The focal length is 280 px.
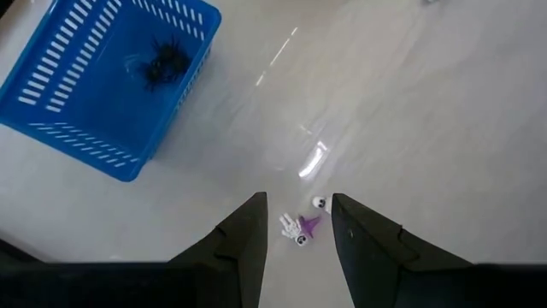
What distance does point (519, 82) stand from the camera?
30.7cm

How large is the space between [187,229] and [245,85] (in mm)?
153

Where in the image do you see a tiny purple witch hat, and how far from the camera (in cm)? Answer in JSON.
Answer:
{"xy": [308, 224], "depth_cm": 27.7}

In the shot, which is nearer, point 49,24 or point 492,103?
point 49,24

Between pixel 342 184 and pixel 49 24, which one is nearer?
pixel 49 24

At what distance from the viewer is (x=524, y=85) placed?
0.308m

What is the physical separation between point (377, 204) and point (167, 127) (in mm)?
224

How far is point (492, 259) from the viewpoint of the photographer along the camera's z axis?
301mm

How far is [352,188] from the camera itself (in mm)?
285

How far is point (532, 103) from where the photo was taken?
0.308m

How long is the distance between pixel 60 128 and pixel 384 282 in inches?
10.65

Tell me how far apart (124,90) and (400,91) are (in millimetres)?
277

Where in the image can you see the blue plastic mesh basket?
(51,111)

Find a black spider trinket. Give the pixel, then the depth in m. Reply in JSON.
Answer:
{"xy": [160, 62], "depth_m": 0.261}

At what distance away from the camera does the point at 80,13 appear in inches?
8.80

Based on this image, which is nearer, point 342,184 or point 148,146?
point 148,146

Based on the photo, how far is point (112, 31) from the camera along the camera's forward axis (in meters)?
0.256

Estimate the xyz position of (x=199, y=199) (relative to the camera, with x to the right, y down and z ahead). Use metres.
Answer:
(-0.074, 0.042, 0.269)

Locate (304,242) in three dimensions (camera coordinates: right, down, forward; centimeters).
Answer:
(2.8, 8.4, 27.0)

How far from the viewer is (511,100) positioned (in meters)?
0.306
